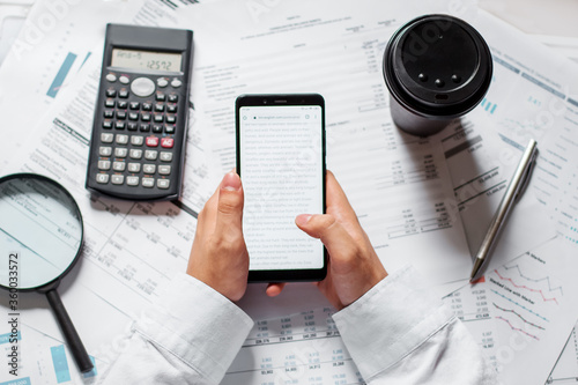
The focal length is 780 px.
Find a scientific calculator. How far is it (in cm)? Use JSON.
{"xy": [141, 112], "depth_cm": 66.8}
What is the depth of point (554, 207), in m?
0.69
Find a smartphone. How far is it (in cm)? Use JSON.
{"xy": [282, 184], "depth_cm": 64.5}
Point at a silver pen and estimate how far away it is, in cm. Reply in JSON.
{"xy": [506, 206], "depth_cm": 67.7}
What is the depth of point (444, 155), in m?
0.69
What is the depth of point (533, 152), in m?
0.69
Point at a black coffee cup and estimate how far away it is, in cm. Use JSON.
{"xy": [435, 73], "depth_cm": 61.5}
